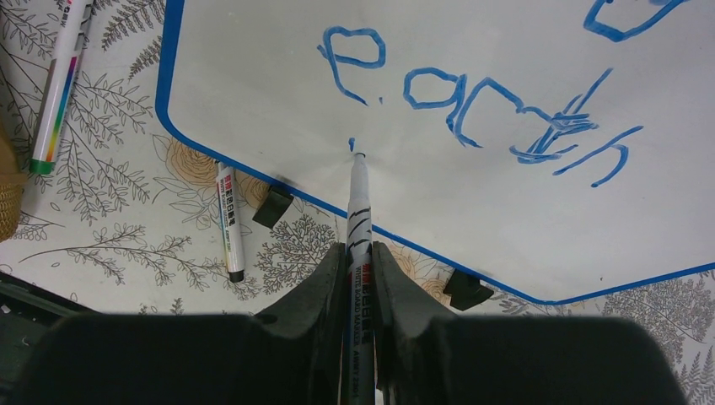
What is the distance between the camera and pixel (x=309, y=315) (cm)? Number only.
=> 7.8
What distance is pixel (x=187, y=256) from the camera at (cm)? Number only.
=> 22.4
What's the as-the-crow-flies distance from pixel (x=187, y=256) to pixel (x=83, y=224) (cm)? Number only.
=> 5.8
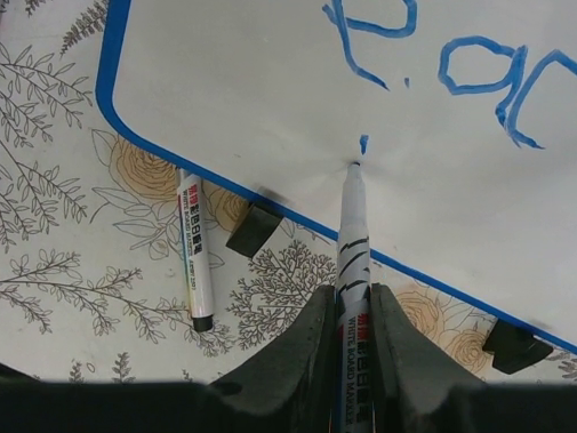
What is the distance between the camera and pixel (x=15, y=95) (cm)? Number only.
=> 21.7
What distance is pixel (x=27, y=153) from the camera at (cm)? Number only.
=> 22.0
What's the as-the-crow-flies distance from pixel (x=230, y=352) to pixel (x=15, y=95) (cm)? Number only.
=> 14.3
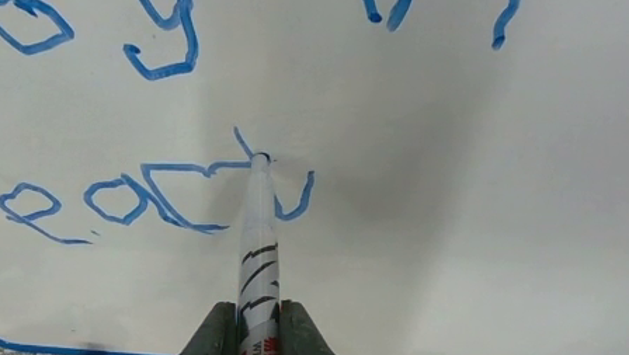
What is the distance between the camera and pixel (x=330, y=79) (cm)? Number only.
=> 15.7
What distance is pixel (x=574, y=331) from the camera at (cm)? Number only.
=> 22.6
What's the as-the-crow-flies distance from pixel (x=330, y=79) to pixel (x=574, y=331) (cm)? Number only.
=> 14.1
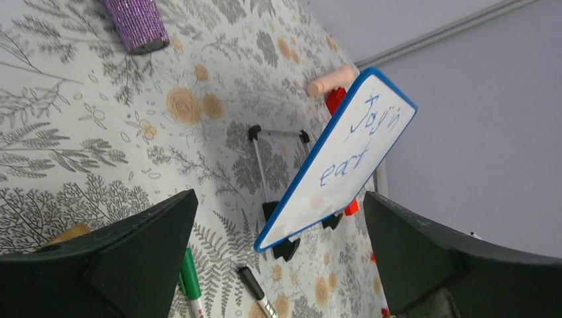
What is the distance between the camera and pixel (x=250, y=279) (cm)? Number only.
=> 29.3
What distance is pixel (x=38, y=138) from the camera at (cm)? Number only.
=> 17.9
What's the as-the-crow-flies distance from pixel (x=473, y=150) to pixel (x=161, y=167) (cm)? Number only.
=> 83.2
